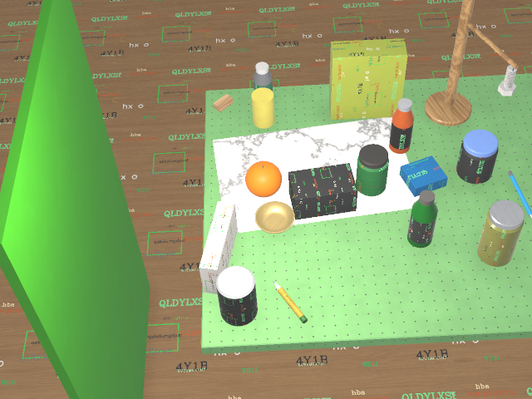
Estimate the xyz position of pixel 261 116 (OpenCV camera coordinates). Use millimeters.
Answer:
(-11, -193, 1891)

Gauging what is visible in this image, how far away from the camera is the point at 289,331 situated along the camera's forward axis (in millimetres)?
1577

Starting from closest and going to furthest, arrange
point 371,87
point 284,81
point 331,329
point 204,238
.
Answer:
point 331,329
point 204,238
point 371,87
point 284,81

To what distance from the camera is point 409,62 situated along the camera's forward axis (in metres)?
3.360

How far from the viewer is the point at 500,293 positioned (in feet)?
5.291

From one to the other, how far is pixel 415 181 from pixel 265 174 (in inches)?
12.88

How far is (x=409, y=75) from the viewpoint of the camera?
10.871 feet

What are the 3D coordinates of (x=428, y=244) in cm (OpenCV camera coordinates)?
(33.9, 9.5, 168.9)

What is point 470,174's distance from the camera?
1763mm

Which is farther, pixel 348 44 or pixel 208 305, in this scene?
pixel 348 44

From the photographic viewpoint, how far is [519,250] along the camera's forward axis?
5.495ft

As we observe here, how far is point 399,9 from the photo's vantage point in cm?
358.0

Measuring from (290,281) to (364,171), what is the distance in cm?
28.5

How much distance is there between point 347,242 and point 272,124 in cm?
38.0

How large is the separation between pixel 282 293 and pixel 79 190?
52.0 cm

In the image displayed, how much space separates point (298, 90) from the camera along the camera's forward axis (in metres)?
1.999

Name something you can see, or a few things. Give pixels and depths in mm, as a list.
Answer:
- cylinder [263,107]: 1867 mm
- jar [371,169]: 1708 mm
